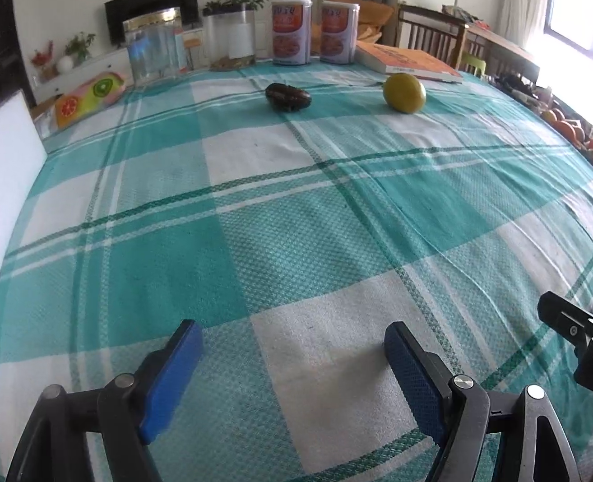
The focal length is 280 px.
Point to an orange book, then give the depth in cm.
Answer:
[408,62], 40.2 cm

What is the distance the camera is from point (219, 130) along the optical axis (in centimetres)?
23.6

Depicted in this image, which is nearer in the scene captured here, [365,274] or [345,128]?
[365,274]

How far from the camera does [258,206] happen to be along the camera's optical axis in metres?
0.170

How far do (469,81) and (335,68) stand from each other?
357 millimetres

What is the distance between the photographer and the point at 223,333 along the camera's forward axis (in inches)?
4.61

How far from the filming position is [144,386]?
65 mm

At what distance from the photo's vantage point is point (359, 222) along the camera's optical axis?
0.164 metres

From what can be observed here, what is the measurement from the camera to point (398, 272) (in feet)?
0.459

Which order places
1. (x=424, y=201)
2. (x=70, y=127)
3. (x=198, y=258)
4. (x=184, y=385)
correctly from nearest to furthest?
(x=184, y=385), (x=198, y=258), (x=424, y=201), (x=70, y=127)

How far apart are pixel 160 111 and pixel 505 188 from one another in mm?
378

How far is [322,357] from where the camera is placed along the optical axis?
11.1 centimetres

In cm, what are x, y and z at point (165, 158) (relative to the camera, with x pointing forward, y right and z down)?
(20.8, -10.9, -7.0)

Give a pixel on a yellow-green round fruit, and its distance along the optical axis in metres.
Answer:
(404, 92), 0.260 metres

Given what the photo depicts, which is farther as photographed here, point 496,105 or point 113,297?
point 496,105

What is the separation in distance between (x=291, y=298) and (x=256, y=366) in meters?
0.036

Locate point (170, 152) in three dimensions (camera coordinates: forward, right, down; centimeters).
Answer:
(21.4, -10.8, -7.7)

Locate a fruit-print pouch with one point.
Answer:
[87, 98]

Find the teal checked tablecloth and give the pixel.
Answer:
(295, 231)

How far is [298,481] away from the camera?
0.076 meters

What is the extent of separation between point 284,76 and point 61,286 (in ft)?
1.214
